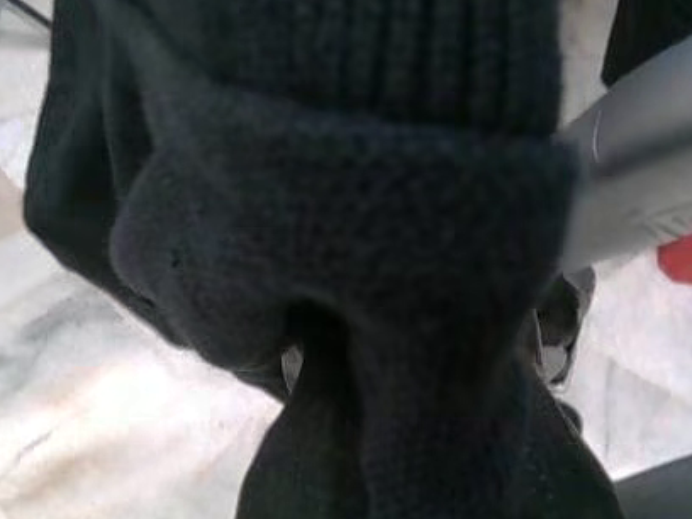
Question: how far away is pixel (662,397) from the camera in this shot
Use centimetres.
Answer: Pixel (662,397) is at a depth of 85.7 centimetres.

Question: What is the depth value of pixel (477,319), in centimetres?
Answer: From the viewpoint of this photo, pixel (477,319) is 6.2 centimetres away.

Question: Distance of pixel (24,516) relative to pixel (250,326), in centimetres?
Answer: The 3D distance between pixel (250,326) and pixel (24,516) comes to 88.2 centimetres.

